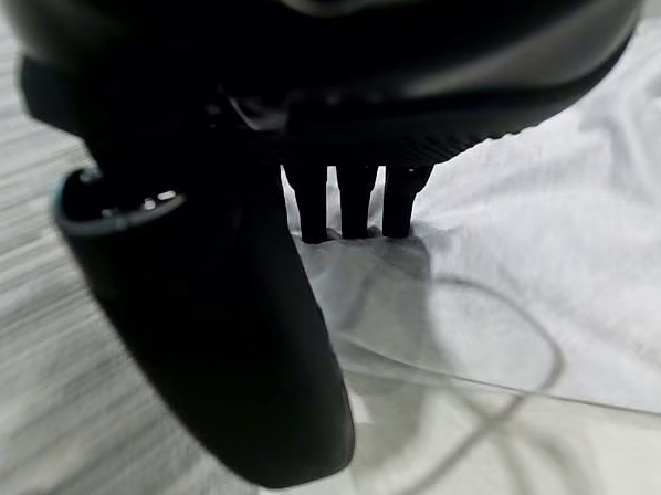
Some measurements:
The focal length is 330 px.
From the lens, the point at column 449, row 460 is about 16.5 cm away.
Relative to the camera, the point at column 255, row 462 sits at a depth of 9.2 cm.
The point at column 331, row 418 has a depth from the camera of 9.5 cm.
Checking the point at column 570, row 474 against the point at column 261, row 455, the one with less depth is the point at column 261, row 455.
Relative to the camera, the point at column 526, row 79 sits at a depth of 6.6 cm.
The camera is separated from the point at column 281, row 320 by 7.8 cm.
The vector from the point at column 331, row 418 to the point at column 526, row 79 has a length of 9.5 cm.
